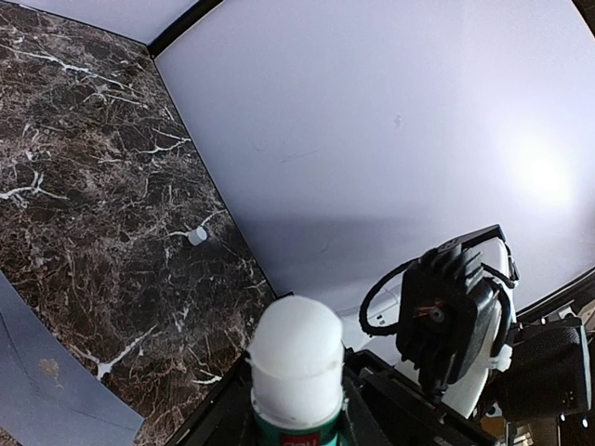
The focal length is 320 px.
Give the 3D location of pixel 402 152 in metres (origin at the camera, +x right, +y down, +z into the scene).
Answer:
(0.226, -0.144, 0.604)

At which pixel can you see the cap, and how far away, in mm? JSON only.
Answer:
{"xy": [296, 357], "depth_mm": 60}

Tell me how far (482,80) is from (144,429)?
0.79 metres

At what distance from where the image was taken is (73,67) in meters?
0.41

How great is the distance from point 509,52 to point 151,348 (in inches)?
32.25

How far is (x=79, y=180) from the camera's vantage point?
13.99 inches

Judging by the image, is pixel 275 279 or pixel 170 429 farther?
pixel 275 279

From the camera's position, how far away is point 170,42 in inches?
28.00

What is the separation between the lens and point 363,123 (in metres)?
0.62

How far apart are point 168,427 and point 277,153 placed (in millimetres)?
655

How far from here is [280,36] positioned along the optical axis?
24.93 inches

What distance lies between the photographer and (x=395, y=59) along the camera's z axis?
570 millimetres

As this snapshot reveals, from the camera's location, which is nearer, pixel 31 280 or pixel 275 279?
pixel 31 280

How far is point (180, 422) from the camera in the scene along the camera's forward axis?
0.07m

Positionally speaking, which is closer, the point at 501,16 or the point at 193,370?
the point at 193,370

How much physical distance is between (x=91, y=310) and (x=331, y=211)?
0.50 meters

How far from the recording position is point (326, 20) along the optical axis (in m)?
0.59

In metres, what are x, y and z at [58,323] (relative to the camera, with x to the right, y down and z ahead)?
(-0.235, 0.101, 0.254)
